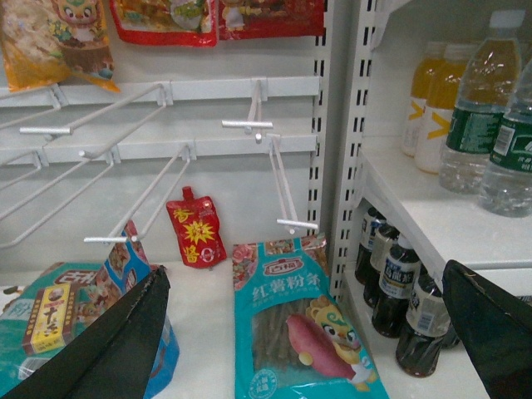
Along the viewing direction, how far away is the teal snack bag located at (300, 324) in centimetres?
Answer:
Its depth is about 50.5 cm.
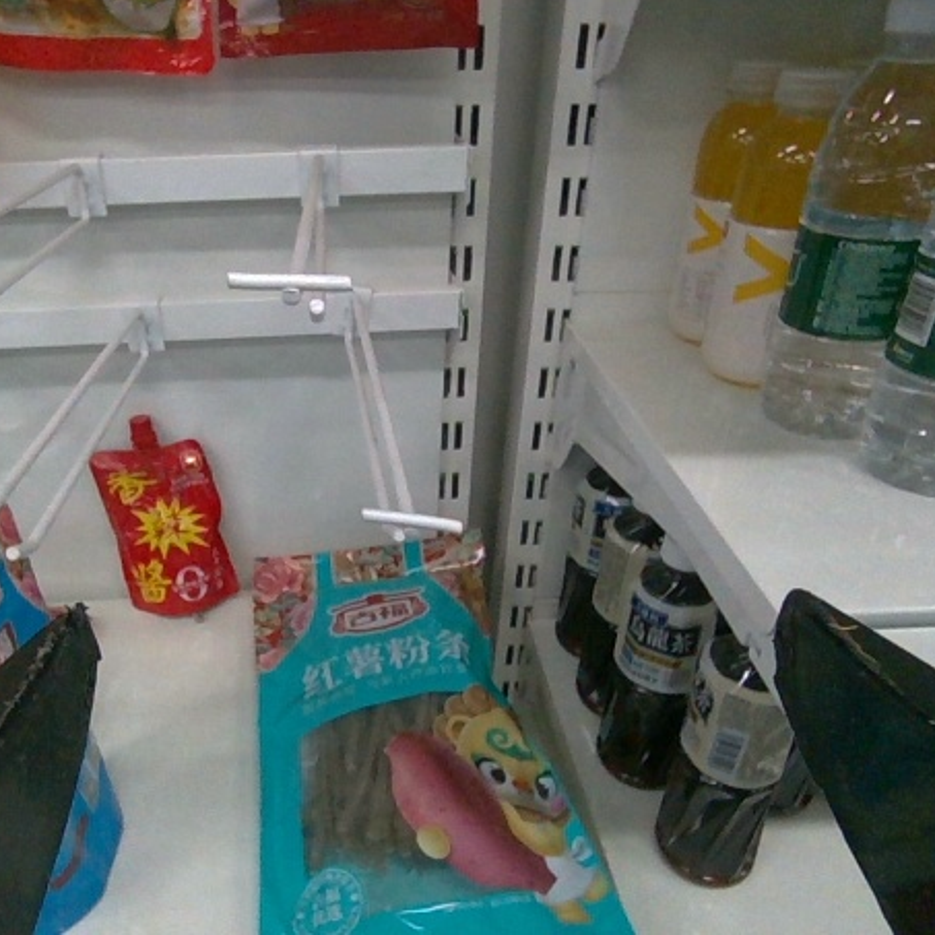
Along the viewing direction, how far away is the snack bags located at (409, 752) in centimetres?
Answer:
Its depth is about 51.6 cm.
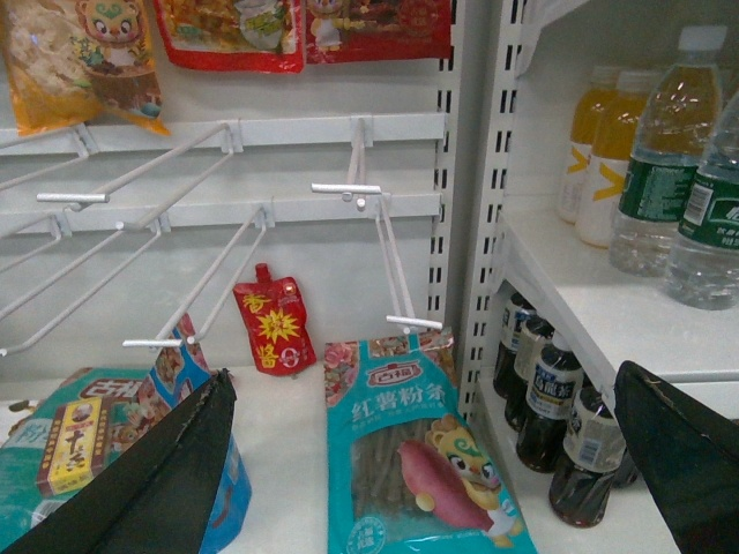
Along the viewing direction, how far away is the teal snack bag located at (411, 449) in centimetres?
Answer:
Its depth is about 52.0 cm.
